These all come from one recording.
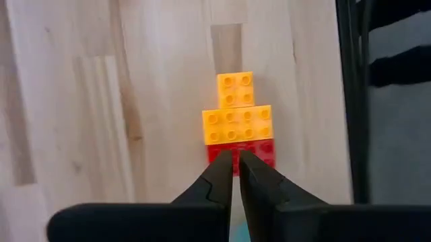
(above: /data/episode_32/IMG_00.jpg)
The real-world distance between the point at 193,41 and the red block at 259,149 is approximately 12.2 cm.
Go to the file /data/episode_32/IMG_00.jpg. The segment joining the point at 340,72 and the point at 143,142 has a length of 21.6 cm.
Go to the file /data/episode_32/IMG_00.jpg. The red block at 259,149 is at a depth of 20.3 cm.
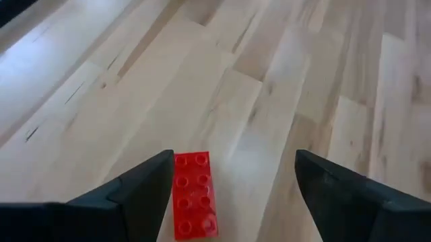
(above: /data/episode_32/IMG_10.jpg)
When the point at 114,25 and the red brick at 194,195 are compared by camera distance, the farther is the point at 114,25.
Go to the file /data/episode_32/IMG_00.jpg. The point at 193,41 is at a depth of 21.3 cm.
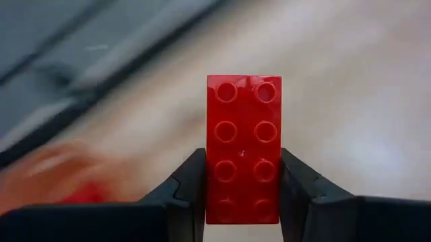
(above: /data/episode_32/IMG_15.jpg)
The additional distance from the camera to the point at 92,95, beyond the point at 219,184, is 15.9 cm.
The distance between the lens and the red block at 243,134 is 8.7 cm.
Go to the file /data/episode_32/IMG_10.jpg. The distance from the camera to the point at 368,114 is 24.6 cm.
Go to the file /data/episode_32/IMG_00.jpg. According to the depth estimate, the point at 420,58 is 23.5 cm from the camera.
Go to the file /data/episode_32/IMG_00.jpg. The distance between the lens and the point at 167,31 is 21.0 cm.
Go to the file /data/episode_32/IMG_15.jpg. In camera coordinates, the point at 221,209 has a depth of 8.7 cm.
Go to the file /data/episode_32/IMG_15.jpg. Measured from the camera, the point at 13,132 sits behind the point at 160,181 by 4.5 cm.
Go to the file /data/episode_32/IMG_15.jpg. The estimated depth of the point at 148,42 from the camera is 24.5 cm.
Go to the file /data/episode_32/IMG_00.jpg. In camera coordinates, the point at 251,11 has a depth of 21.7 cm.
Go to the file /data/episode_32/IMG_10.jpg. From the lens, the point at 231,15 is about 28.3 cm away.
